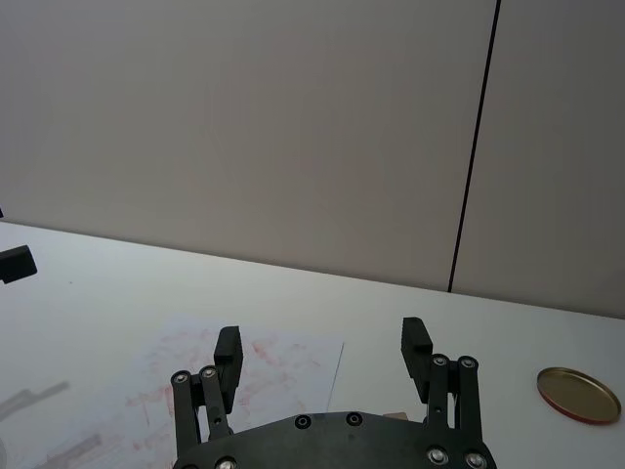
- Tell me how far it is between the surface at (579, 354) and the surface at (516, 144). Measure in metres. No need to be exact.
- 0.25 m
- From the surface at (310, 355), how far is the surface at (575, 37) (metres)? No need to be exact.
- 0.43 m
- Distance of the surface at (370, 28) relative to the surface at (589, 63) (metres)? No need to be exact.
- 0.23 m
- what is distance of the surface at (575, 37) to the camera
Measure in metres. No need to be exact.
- 0.39 m
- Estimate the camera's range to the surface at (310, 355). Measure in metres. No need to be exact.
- 0.41 m
